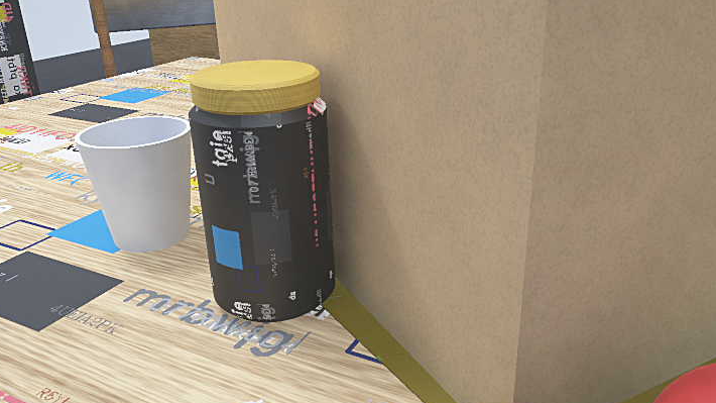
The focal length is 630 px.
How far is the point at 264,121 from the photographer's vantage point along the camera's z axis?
1.022ft

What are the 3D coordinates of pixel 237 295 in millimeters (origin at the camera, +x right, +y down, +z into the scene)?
(-67, 52, 351)

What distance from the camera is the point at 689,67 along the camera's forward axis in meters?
0.23

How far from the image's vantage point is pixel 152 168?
420 millimetres

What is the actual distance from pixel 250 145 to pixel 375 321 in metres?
0.12

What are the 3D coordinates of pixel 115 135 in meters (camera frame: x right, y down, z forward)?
(-0.179, -0.048, 0.468)

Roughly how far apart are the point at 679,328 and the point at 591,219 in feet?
0.33

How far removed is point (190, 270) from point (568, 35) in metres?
0.30

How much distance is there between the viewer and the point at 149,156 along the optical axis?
415mm

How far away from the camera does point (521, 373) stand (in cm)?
24.9

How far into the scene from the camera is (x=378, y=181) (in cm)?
32.2

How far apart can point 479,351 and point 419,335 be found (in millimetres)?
53

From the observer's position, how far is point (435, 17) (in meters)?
0.25

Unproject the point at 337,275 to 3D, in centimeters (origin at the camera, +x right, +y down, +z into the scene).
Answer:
(-1.3, 4.7, 40.3)

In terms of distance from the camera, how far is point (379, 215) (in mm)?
329

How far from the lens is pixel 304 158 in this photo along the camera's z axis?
1.072 ft
